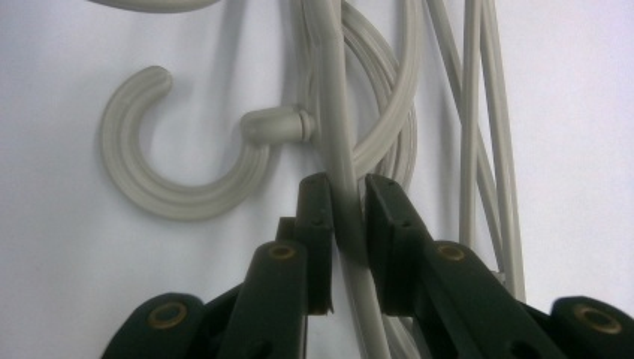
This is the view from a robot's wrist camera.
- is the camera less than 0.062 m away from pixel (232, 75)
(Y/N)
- N
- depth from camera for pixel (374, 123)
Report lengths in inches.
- It's 7.2 in away.
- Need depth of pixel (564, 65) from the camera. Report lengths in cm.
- That's 25.5 cm.
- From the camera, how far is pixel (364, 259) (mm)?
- 103 mm from the camera.
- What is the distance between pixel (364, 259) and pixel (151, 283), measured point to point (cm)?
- It comes to 9.3 cm.
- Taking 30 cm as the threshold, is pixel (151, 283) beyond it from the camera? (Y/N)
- N
